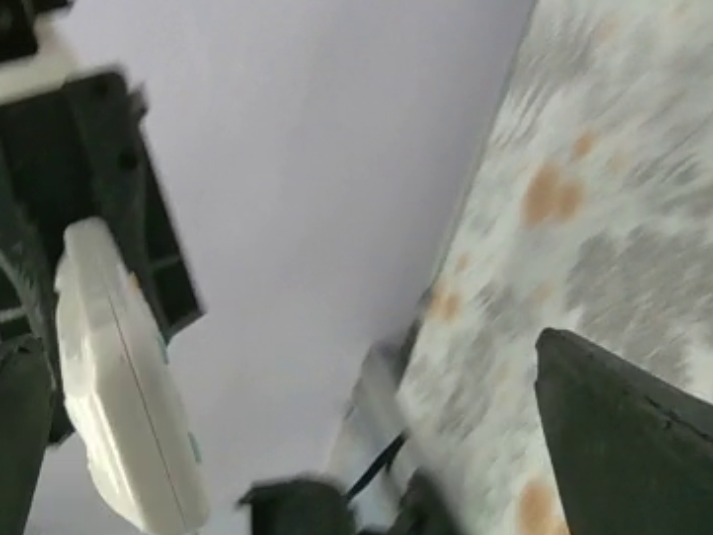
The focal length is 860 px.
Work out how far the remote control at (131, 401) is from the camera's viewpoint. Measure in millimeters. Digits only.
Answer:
164
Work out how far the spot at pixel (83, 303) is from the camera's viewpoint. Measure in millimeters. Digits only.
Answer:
183
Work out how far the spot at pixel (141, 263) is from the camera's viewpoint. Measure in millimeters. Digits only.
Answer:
269
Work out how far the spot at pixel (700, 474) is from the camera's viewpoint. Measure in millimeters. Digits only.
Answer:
90
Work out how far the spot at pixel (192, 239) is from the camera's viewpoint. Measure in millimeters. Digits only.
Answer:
813
